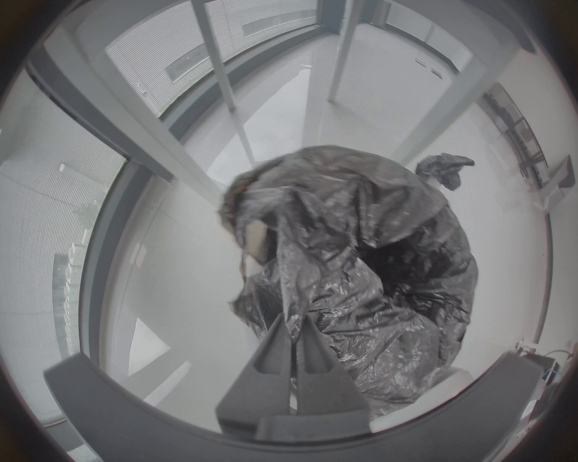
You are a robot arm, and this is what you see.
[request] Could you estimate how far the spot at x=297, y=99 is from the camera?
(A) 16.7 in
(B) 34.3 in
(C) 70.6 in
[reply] A
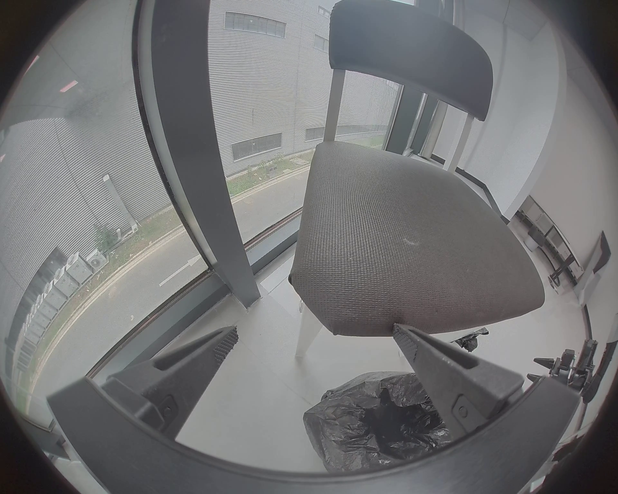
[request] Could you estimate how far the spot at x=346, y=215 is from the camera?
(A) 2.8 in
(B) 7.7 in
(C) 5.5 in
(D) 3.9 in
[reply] C
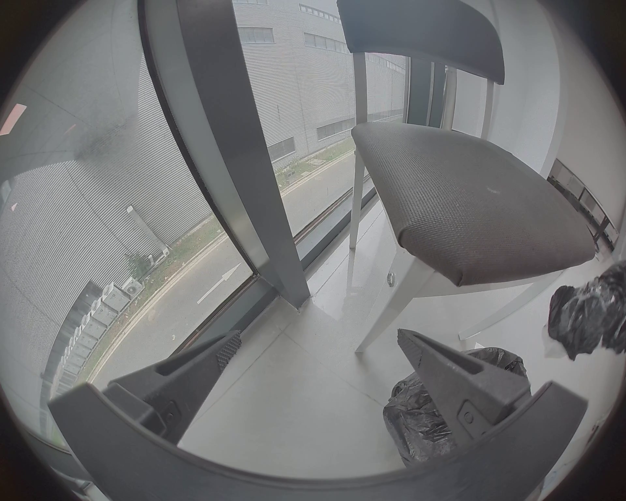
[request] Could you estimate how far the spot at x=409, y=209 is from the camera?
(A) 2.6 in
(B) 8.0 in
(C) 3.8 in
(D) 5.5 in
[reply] C
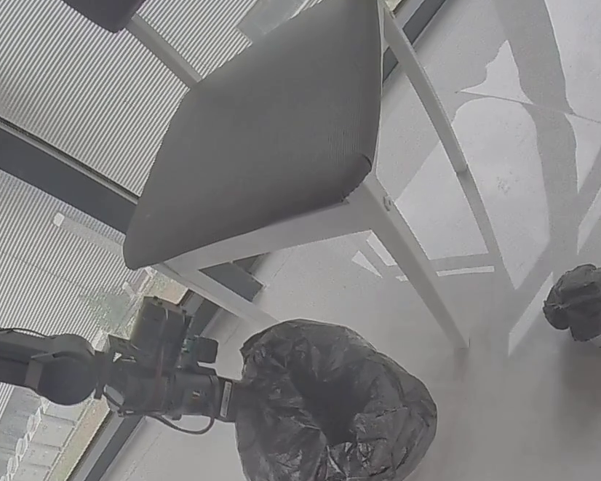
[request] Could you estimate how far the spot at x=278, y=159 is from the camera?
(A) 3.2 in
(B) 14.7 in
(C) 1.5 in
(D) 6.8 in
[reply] B
